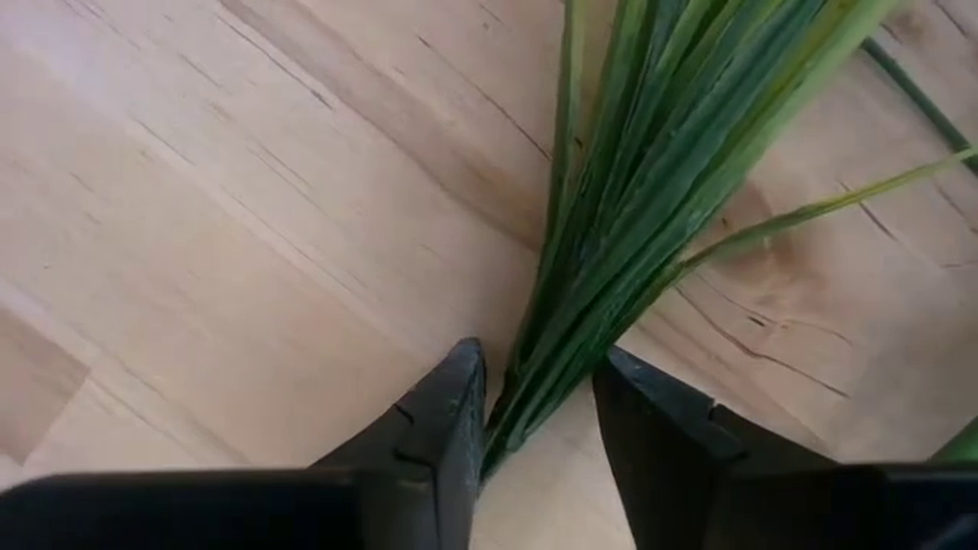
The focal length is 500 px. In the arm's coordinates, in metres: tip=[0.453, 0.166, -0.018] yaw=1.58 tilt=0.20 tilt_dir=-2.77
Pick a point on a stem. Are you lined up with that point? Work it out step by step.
Stem: pixel (534, 388)
Going straight down, the gripper lands at: (546, 359)
Gap right in the image ≈ -0.003 m
Gap up in the image ≈ -0.001 m
Image right, in the arm's axes = (cos(yaw), sin(yaw)) = (cos(1.58), sin(1.58)) = (-0.009, 1.000)
Image up, in the arm's axes = (-sin(yaw), cos(yaw)) = (-1.000, -0.009)
Move = gap right · image right + gap up · image up = -0.003 · (-0.009, 1.000) + (-0.001) · (-1.000, -0.009) = (0.001, -0.003) m
New position = tip + move = (0.453, 0.166) + (0.001, -0.003) = (0.454, 0.163) m
Length of the move = √(0.001² + (-0.003)²) = 0.003 m
Lined up (within 0.02 m)? 0.003 < 0.02, so yes
